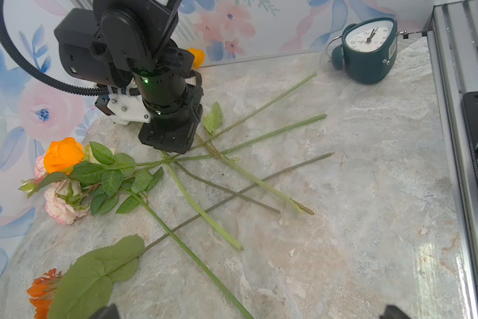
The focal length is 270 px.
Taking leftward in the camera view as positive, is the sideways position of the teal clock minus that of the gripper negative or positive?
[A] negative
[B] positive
A
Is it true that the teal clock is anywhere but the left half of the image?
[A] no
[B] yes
B
